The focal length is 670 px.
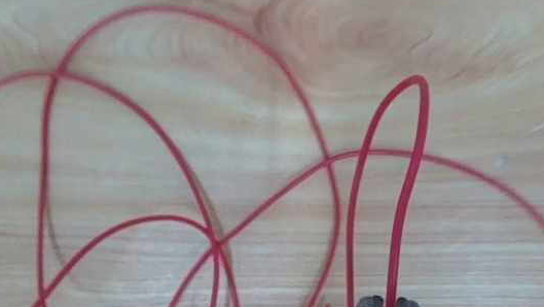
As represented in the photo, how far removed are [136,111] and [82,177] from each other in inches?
1.18

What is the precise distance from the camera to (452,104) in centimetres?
24.5

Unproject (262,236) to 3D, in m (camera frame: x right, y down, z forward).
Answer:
(-0.003, 0.030, 0.247)

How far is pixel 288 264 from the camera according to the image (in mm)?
246

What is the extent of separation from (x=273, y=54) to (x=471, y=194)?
89 millimetres

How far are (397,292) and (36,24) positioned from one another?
0.516 ft

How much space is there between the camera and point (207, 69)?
249 millimetres

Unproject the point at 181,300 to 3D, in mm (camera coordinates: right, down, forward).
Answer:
(-32, 54, 248)

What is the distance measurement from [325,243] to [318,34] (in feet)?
0.248

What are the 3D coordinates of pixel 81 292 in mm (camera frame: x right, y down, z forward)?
(-67, 50, 249)

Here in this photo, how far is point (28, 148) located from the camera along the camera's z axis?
251 millimetres

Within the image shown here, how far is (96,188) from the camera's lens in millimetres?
250

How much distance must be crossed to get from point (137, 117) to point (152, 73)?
1.6 cm

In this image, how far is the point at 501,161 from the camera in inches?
9.58

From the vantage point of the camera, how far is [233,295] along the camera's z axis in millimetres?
245

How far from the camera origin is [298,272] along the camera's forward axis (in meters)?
0.246

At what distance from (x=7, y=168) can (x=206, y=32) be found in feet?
0.273

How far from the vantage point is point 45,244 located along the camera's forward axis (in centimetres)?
25.0
